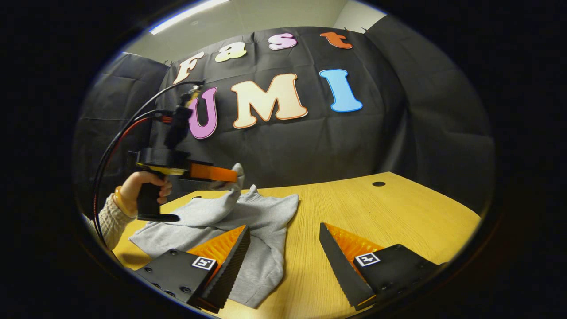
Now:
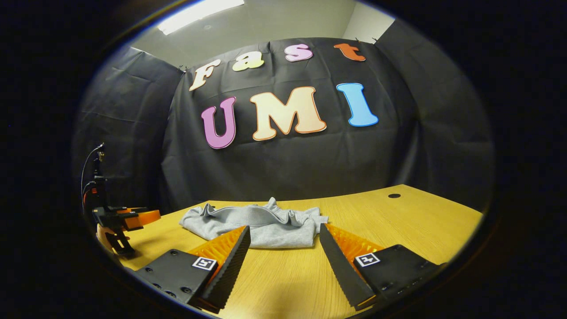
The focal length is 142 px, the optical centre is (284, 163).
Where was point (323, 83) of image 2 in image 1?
[305, 70]
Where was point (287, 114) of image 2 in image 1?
[267, 101]
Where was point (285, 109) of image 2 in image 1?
[265, 96]
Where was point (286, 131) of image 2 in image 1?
[266, 118]
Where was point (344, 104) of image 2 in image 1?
[327, 90]
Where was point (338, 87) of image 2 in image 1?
[321, 73]
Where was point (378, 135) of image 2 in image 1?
[363, 120]
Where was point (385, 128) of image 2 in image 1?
[370, 113]
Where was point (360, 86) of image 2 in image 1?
[345, 72]
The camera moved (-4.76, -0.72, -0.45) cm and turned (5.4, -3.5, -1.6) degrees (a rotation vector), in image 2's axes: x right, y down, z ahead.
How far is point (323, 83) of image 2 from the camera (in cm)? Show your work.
Same point in image 1: (305, 70)
Lens distortion: too large to triangulate
Estimated depth ≈ 63.5 cm
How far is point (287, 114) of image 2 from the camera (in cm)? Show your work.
Same point in image 1: (267, 101)
Lens distortion: too large to triangulate
Estimated depth ≈ 67.2 cm
